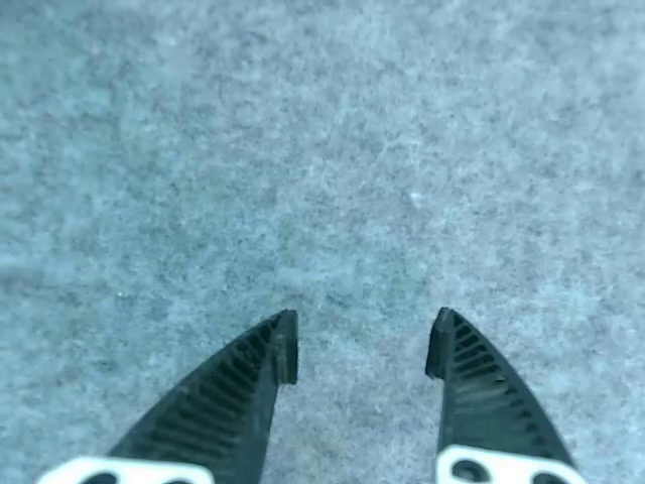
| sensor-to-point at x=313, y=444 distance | 131 mm |
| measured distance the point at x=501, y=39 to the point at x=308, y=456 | 130 mm |
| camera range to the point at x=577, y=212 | 130 mm |
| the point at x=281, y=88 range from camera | 127 mm |
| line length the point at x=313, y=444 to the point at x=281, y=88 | 102 mm |
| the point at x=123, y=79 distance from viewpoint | 126 mm |
